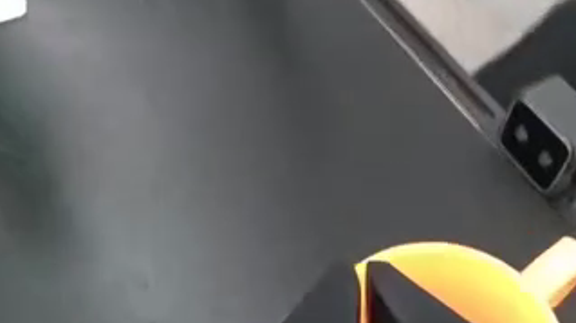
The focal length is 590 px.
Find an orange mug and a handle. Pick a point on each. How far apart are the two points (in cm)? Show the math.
Orange mug: at (502, 298), depth ≈ 19.9 cm
Handle: at (549, 276), depth ≈ 21.1 cm
Gap in the image plane ≈ 2.2 cm
Depth gap = 21.1 - 19.9 = 1.2 cm
Straight-line distance = √(gap in the image plane² + depth gap²) = √(2.2² + 1.2²) = 2.5 cm
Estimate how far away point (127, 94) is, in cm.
38.8
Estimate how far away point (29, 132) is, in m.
0.382
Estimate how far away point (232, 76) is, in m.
0.386
